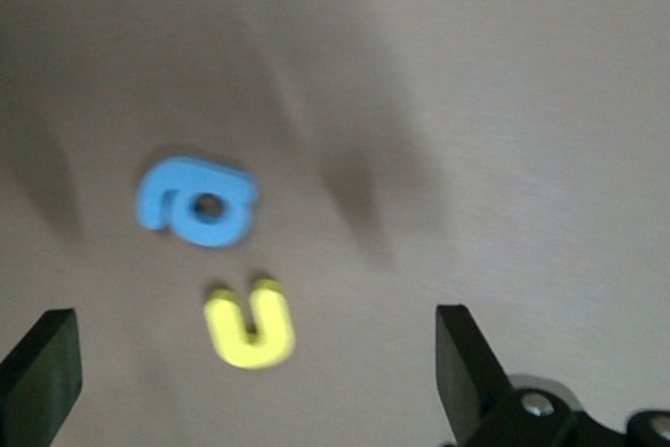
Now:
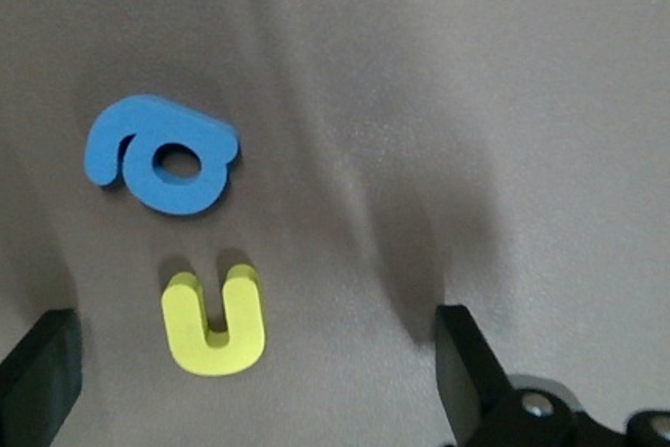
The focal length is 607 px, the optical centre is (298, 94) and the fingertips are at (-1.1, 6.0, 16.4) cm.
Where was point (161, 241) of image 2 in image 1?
[202, 267]
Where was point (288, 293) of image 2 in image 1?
[308, 300]
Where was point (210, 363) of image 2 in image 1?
[249, 358]
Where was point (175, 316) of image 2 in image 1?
[218, 323]
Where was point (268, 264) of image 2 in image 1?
[289, 279]
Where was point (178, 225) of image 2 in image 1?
[215, 254]
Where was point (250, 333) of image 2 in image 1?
[279, 333]
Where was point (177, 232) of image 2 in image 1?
[214, 259]
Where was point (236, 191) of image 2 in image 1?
[260, 226]
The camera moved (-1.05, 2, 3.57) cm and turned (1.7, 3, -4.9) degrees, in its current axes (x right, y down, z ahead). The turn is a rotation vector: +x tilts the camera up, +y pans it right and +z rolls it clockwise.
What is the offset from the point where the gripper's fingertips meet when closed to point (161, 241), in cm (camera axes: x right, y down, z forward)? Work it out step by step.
In image 1: (202, 267)
Lens distortion: small
Without the rotation = (202, 267) rotated by (-1.7, -3, 4.9) degrees = (153, 278)
Disparity in y = 278 - 241 = 37 px
Pixels from centre = 278 - 94 = 184 px
Depth = (focal length * move down - pixels from centre * move ahead) / disparity = (607 * 2 - 184 * 3.57) / 37 = (1214 - 656.88) / 37 = 557.12 / 37 = 15.1 cm
Right of the camera = (x - centre x) * depth / focal length = (161 - 298) * 15.1 / 607 = -3.4 cm
Down from the camera = (y - centre y) * depth / focal length = (241 - 94) * 15.1 / 607 = 3.7 cm
From the fingertips = (right, down, depth) - fingertips = (-3.4, 3.7, 15.1) - (-1.1, 6.0, 16.4) = (-2.3, -2.3, -1.3) cm
If I closed now, would that point be between the fingertips? no
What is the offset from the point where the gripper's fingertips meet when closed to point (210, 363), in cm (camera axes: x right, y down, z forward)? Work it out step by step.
In image 1: (249, 358)
Lens distortion: small
Without the rotation = (249, 358) rotated by (-1.7, -3, 4.9) degrees = (192, 375)
Disparity in x = 192 - 210 = -18 px
Pixels from centre = 192 - 298 = -106 px
Depth = (focal length * move right - pixels from centre * move ahead) / disparity = (607 * (-1.05) - (-106) * 3.57) / (-18) = (-637.35 - (-378.42)) / (-18) = -258.93 / (-18) = 14.4 cm
Right of the camera = (x - centre x) * depth / focal length = (210 - 298) * 14.4 / 607 = -2.1 cm
Down from the camera = (y - centre y) * depth / focal length = (363 - 94) * 14.4 / 607 = 6.4 cm
From the fingertips = (right, down, depth) - fingertips = (-2.1, 6.4, 14.4) - (-1.1, 6.0, 16.4) = (-1.0, 0.4, -2.0) cm
If I closed now, would that point be between the fingertips? yes
